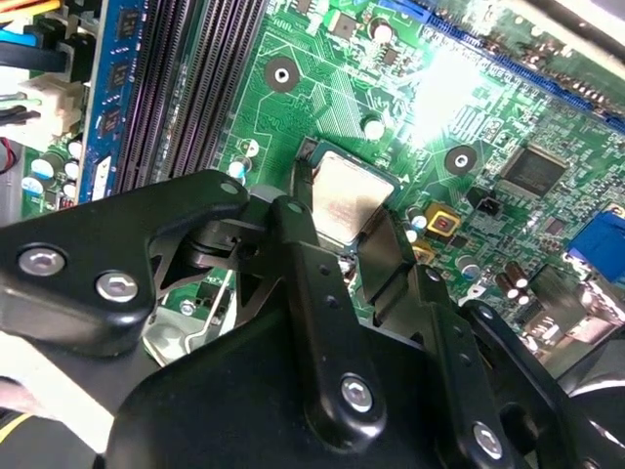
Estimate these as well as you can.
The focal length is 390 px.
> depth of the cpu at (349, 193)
0.153m
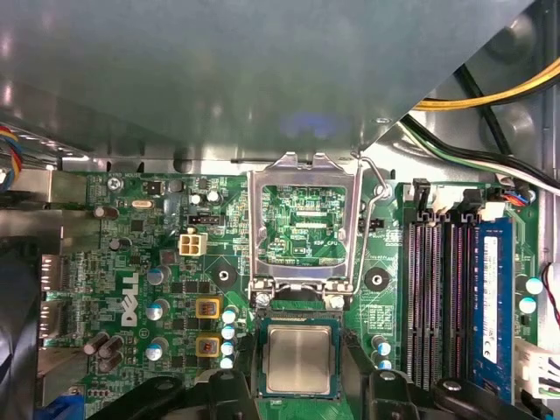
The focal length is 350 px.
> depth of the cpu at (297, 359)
0.162m
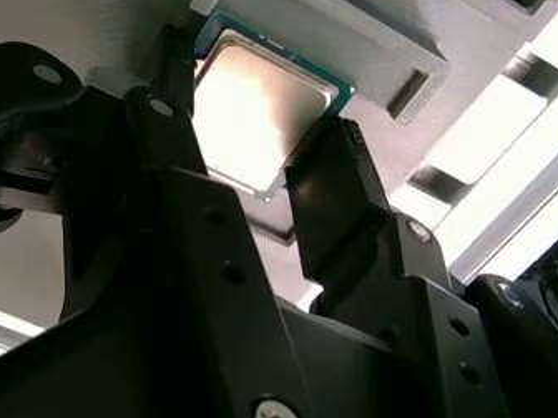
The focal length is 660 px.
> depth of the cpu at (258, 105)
0.148m
